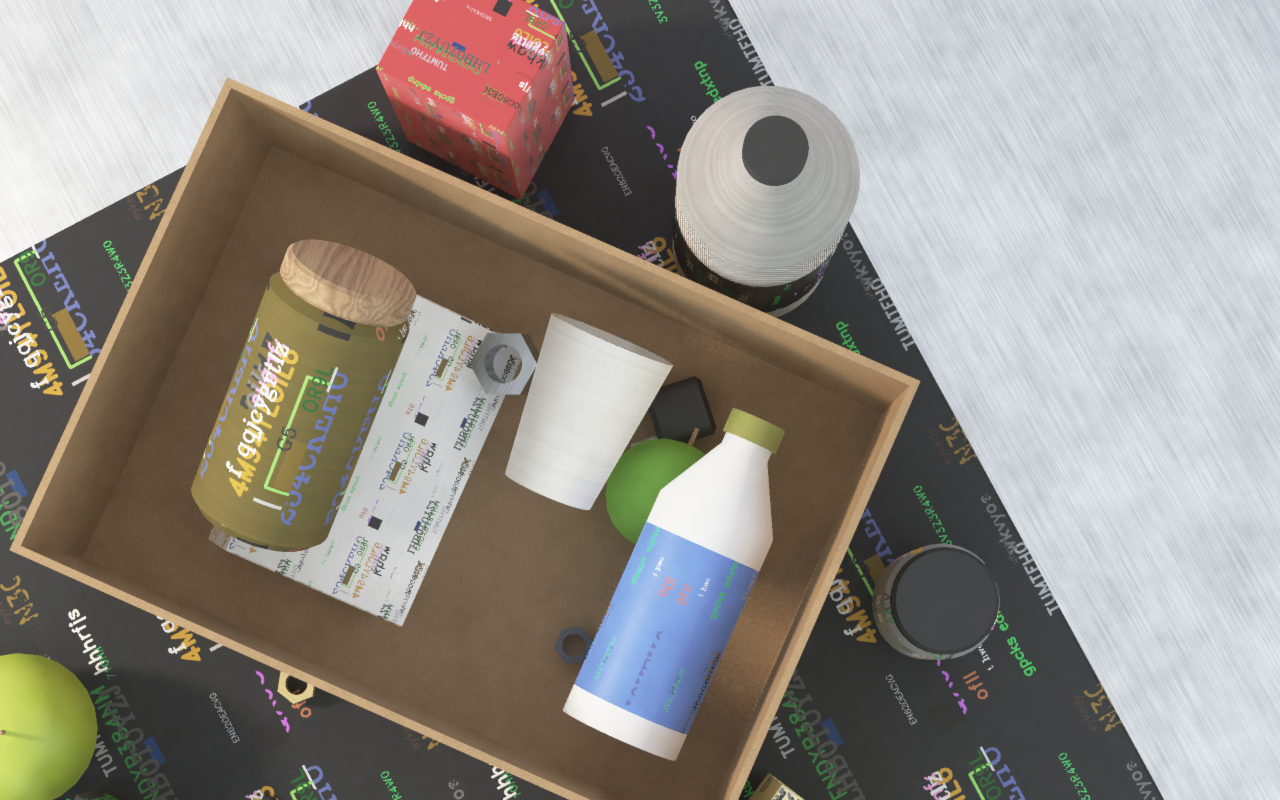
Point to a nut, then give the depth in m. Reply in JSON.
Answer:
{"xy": [562, 638], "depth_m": 1.637}

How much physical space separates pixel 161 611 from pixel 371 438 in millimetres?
160

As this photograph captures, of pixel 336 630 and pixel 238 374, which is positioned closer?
pixel 238 374

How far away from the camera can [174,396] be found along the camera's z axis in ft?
5.442

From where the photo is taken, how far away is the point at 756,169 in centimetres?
135.8

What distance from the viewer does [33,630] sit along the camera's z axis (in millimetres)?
1650

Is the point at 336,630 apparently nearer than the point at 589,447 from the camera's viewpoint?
No

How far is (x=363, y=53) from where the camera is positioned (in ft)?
8.249

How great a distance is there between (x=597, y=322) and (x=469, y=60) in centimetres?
23.6

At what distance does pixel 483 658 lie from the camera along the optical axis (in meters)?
1.646

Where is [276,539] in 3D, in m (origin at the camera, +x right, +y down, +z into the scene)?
(-0.182, 0.070, 1.496)

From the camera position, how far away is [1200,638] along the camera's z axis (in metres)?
2.471

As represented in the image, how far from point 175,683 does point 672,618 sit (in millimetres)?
302

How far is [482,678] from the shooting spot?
1.645 meters

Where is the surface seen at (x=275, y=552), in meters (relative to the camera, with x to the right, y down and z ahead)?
(-0.191, 0.080, 1.566)

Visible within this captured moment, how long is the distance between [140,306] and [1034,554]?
44.70 inches

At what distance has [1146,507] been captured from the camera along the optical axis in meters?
2.481

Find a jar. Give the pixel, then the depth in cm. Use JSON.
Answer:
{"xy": [936, 602], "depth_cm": 154.2}
